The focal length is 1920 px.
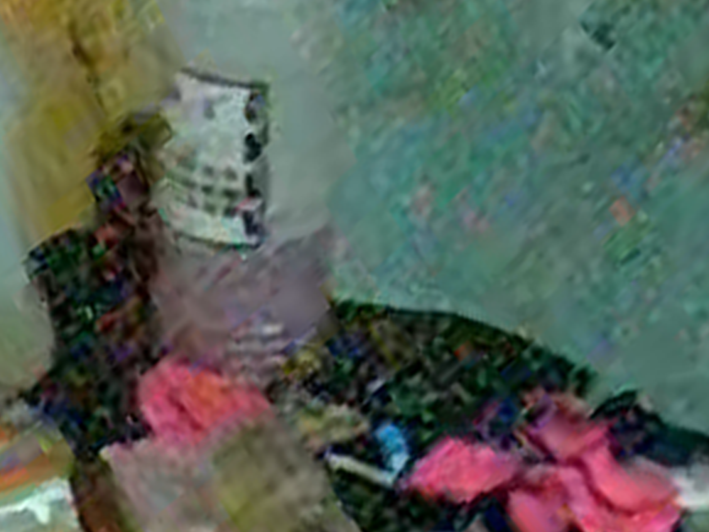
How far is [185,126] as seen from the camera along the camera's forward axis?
0.797m

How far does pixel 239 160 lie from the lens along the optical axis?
0.798m

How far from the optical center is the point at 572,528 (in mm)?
749

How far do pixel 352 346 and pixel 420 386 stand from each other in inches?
1.51

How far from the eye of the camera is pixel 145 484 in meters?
0.764

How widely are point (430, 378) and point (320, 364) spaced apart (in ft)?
0.165

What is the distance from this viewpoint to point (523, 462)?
79.1 cm

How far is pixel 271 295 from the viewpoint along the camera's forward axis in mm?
870

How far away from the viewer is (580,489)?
0.769 metres

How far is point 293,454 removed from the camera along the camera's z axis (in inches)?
30.44

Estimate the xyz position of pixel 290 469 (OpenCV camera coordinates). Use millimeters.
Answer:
(-26, 82, 768)

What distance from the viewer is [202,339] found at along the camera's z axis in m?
0.858

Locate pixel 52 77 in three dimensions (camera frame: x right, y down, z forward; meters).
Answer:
(-0.158, -0.100, 1.003)

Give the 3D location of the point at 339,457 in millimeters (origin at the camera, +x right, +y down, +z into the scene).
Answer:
(-6, 82, 821)
